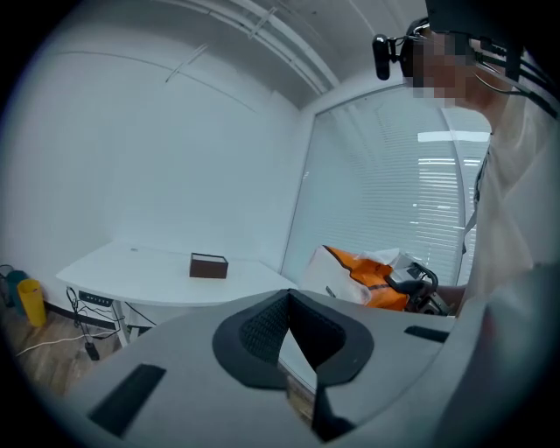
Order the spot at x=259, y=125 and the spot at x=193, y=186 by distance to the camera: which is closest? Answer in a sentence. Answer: The spot at x=193, y=186 is nearer.
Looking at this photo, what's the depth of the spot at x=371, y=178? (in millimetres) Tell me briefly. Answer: 741 millimetres.
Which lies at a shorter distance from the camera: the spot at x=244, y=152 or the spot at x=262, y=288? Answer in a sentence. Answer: Pretty sure it's the spot at x=262, y=288.
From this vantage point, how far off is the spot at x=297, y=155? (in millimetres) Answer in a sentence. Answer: I'd estimate 1268 millimetres.
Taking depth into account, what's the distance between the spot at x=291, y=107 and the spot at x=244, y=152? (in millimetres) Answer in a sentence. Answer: They're about 981 millimetres apart.
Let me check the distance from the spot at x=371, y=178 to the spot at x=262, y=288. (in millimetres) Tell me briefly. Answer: Just about 985 millimetres.
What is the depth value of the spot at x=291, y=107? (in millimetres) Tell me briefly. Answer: 1346 millimetres or so.
